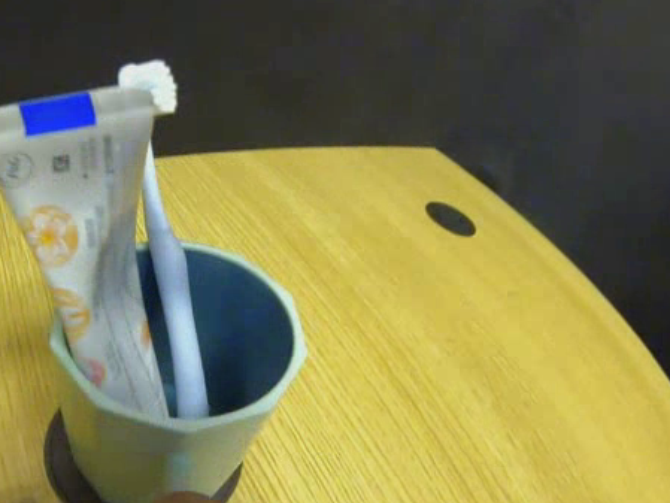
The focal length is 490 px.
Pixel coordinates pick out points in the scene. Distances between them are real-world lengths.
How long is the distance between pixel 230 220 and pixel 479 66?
368 mm

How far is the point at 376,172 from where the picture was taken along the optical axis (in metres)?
0.47

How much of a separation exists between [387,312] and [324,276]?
0.163 ft

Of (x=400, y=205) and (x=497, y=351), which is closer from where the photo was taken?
(x=497, y=351)

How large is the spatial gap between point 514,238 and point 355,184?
0.19 meters

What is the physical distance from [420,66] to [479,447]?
1.255 feet

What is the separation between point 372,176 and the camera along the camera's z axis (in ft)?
1.52

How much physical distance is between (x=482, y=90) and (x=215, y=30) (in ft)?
1.11

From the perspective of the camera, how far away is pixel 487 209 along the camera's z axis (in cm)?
51.6

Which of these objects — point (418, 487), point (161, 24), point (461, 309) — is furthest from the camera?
point (461, 309)

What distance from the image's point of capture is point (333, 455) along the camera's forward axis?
0.22 metres

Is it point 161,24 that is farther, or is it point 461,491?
point 161,24

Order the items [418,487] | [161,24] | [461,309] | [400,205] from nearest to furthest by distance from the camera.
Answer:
[418,487], [161,24], [461,309], [400,205]

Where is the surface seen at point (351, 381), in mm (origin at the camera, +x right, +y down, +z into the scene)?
(12, 80, 260)

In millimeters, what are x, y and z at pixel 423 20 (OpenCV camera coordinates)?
(112, -248, 410)

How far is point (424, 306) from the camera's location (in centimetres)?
33.5

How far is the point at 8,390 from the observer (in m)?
0.18

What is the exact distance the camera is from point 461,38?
1.451 ft

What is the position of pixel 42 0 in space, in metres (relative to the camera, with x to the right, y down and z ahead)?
(-0.151, -0.189, 0.221)

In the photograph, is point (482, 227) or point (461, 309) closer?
point (461, 309)

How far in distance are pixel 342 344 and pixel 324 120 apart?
26.3cm

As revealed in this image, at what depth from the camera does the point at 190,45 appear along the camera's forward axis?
31.1 centimetres

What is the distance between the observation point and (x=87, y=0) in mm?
241
